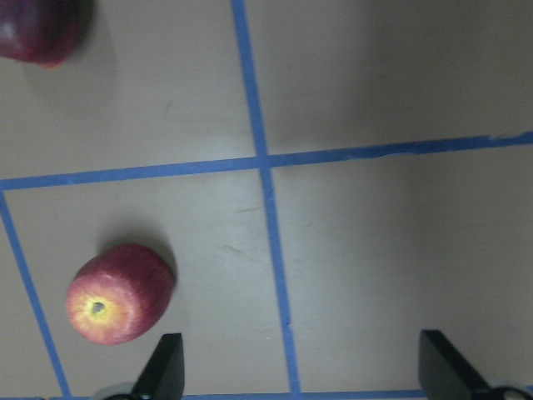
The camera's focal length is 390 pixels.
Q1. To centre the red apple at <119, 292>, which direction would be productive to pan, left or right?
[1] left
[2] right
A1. 1

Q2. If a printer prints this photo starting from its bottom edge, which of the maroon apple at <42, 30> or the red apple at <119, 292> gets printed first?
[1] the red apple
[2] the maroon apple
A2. 1

